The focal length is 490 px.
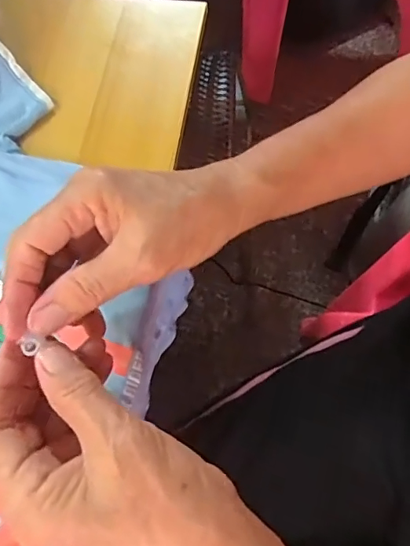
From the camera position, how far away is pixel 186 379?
85.8cm

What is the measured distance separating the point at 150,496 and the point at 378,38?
3.614ft

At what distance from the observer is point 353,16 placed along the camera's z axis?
3.409 ft

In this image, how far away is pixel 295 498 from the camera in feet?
1.41

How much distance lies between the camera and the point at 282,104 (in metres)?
0.99

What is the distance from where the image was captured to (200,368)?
33.89 inches

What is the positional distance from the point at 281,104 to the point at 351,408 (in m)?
0.72

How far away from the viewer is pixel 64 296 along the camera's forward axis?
0.24 meters

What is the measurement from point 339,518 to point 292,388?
0.342 feet

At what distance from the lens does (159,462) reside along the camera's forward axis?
0.21m

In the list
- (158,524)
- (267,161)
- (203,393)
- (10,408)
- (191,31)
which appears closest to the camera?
(158,524)

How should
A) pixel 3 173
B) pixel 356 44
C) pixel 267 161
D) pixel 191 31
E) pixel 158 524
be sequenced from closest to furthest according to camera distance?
pixel 158 524 < pixel 267 161 < pixel 3 173 < pixel 191 31 < pixel 356 44

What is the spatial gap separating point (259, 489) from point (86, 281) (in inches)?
11.31

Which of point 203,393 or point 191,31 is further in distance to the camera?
point 203,393

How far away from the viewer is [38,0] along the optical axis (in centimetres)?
41.6

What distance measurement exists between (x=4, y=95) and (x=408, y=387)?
0.42 m

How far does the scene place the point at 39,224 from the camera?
0.23m

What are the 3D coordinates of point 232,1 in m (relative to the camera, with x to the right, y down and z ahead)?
(0.068, -0.683, 1.148)

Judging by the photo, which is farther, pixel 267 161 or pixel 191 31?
pixel 191 31

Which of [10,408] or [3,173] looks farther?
[3,173]

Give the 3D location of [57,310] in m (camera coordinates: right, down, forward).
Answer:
(-0.072, 0.017, 0.240)

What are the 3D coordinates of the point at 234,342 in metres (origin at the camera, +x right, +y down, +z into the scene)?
(0.050, 0.114, 0.860)

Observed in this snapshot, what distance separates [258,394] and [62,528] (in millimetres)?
283
